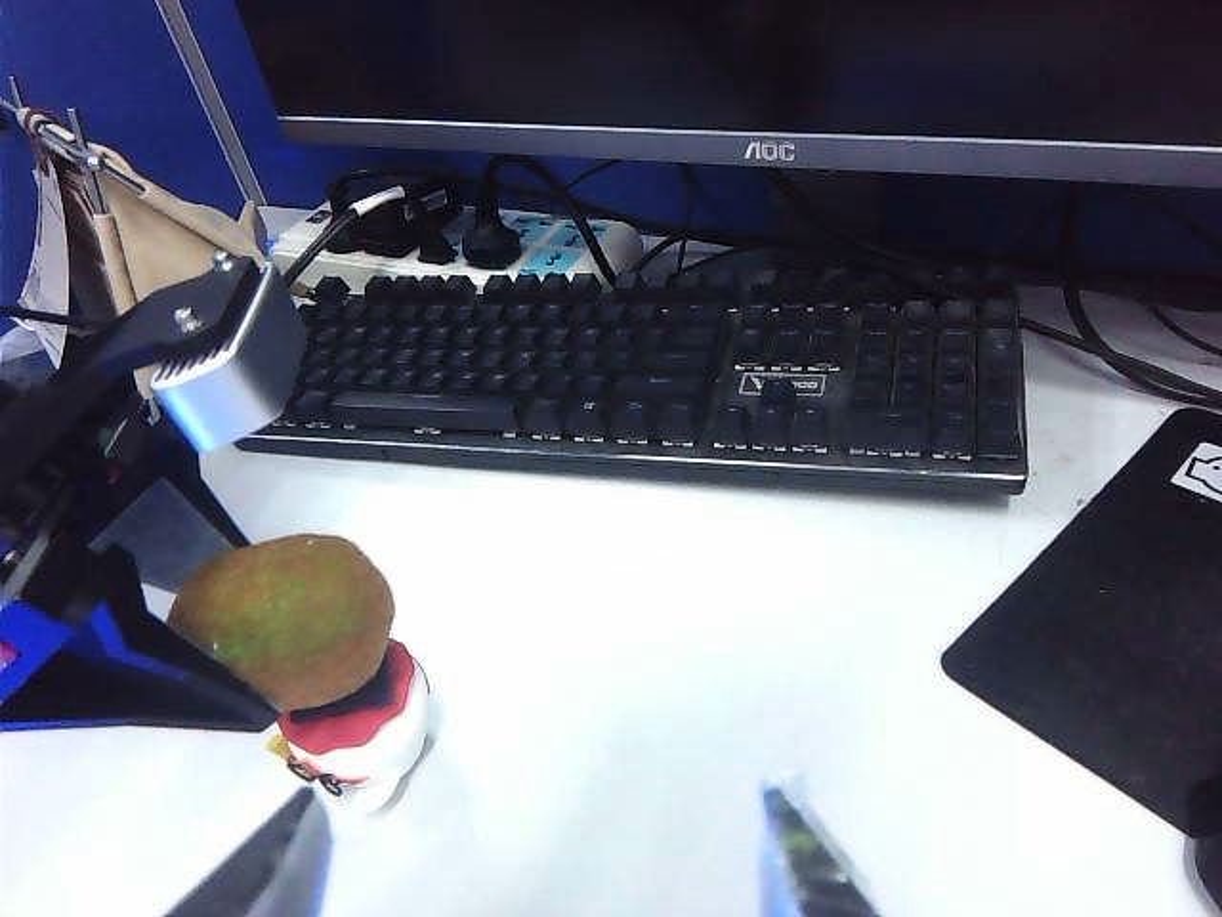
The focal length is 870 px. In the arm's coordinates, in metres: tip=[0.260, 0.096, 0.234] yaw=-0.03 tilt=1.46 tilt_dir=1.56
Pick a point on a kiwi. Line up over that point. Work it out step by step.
Kiwi: at (283, 621)
Where the gripper would land: below the picture
Offset right in the picture ≈ -0.117 m
Offset up in the picture ≈ 0.128 m
Picture right, in the arm's axes = (cos(yaw), sin(yaw)) = (cos(-0.03), sin(-0.03)) = (1.000, -0.030)
Picture up, in the arm's axes = (-sin(yaw), cos(yaw)) = (0.030, 1.000)
Move = offset right × picture right + offset up × picture up = -0.117 × (1.000, -0.030) + 0.128 × (0.030, 1.000) = (-0.113, 0.132) m
Goal = tip + move = (0.260, 0.096) + (-0.113, 0.132) = (0.147, 0.228) m
Distance to move = √((-0.113)² + 0.132²) = 0.174 m
Already lined up (within 0.02 m)? 0.174 ≥ 0.02, so no
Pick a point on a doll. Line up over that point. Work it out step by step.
Doll: at (363, 736)
Where the gripper would land: below the picture
Offset right in the picture ≈ -0.113 m
Offset up in the picture ≈ 0.129 m
Picture right, in the arm's axes = (cos(yaw), sin(yaw)) = (cos(-0.03), sin(-0.03)) = (1.000, -0.030)
Picture up, in the arm's axes = (-sin(yaw), cos(yaw)) = (0.030, 1.000)
Move = offset right × picture right + offset up × picture up = -0.113 × (1.000, -0.030) + 0.129 × (0.030, 1.000) = (-0.109, 0.132) m
Goal = tip + move = (0.260, 0.096) + (-0.109, 0.132) = (0.151, 0.228) m
Distance to move = √((-0.109)² + 0.132²) = 0.171 m
Already lined up (within 0.02 m)? 0.171 ≥ 0.02, so no
